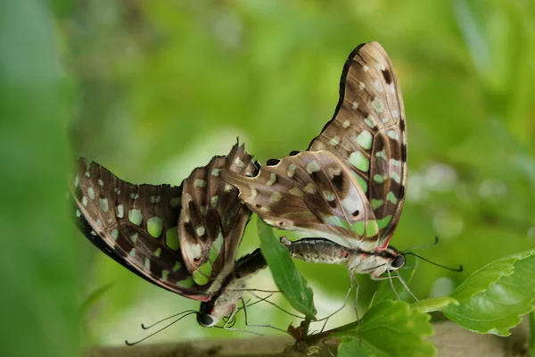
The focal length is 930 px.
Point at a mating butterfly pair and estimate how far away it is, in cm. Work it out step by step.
Pixel: (277, 193)
Edges: (109, 254), (406, 150)
Apparent size = √((406 - 109)² + (254 - 150)²) = 315 px
Real size ≈ 8.8 cm
Distance = focal length × real size / apparent size = 930 × 8.8 / 315 = 26.0 cm
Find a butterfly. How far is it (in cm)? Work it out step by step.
Pixel: (343, 174)
Edges: (313, 260), (384, 51)
Apparent size = √((384 - 313)² + (260 - 51)²) = 221 px
Real size ≈ 6.2 cm
Distance = focal length × real size / apparent size = 930 × 6.2 / 221 = 26.1 cm
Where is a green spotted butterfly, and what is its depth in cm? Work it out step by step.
Pixel: (173, 230)
Edges: (73, 186), (260, 268)
Apparent size = √((260 - 73)² + (268 - 186)²) = 204 px
Real size ≈ 5.8 cm
Distance = focal length × real size / apparent size = 930 × 5.8 / 204 = 26.4 cm
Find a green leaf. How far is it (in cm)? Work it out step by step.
Pixel: (286, 272)
Edges: (257, 220), (313, 319)
Apparent size = √((313 - 257)² + (319 - 220)²) = 114 px
Real size ≈ 2.8 cm
Distance = focal length × real size / apparent size = 930 × 2.8 / 114 = 22.8 cm
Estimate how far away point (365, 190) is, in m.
0.270
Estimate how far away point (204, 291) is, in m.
0.264
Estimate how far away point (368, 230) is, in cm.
26.3
